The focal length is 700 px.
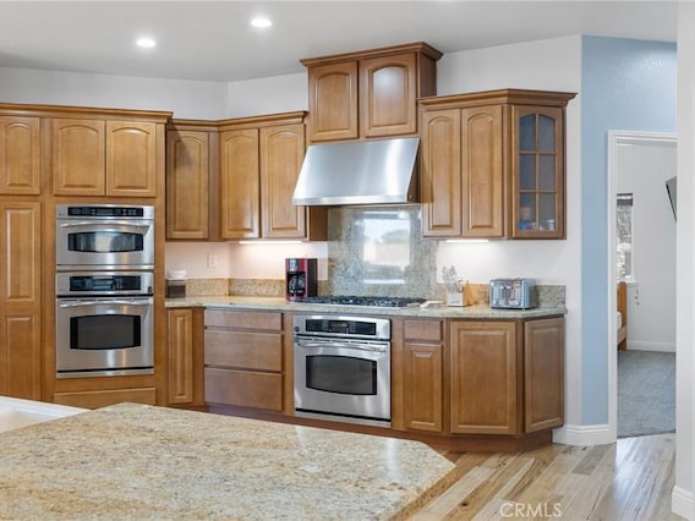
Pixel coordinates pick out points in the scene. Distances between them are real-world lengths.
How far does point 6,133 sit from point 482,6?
11.0ft

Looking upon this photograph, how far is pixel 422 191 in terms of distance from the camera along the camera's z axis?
4.71 meters

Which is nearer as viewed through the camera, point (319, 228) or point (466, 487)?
point (466, 487)

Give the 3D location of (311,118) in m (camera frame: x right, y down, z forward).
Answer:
(-0.26, -1.04, 5.10)

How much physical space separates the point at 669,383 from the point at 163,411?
19.2 feet

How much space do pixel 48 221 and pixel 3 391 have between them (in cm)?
122

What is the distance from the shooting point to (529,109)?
445 centimetres

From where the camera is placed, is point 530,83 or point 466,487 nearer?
point 466,487

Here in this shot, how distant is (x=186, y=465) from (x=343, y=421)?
3457 mm

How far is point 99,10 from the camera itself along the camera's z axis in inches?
161

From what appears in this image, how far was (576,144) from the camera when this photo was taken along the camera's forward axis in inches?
177

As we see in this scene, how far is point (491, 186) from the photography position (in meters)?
4.46

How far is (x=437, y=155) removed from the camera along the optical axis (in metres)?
4.63

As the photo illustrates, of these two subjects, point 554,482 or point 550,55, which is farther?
point 550,55

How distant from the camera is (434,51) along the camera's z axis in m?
4.79

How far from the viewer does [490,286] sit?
15.2ft

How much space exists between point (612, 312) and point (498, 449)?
3.87 ft

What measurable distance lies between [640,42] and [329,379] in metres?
3.06

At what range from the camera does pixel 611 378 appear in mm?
4569

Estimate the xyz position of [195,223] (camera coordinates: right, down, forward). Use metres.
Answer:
(-1.19, -0.29, 5.46)

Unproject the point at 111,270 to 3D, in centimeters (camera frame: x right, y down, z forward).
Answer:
(-169, 7, 504)
